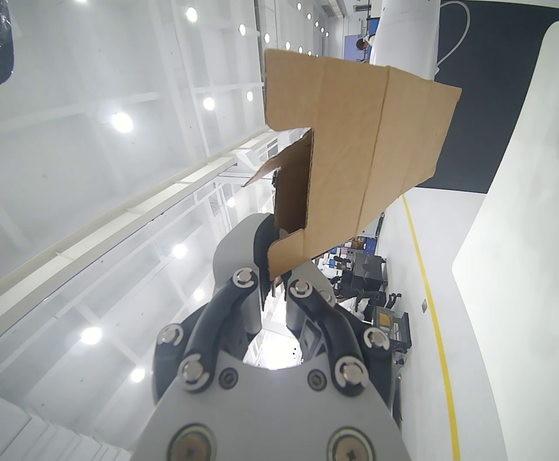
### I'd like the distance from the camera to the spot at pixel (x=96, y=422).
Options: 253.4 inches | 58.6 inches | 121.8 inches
253.4 inches

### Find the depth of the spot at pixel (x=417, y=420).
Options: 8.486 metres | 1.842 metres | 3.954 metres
1.842 metres

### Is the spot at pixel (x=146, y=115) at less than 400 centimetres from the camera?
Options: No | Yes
No

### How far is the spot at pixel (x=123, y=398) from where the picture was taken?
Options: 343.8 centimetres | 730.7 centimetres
730.7 centimetres

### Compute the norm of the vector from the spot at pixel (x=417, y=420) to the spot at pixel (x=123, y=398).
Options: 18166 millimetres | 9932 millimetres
9932 millimetres

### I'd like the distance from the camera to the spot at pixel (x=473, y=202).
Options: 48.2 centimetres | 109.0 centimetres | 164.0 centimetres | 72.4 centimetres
164.0 centimetres

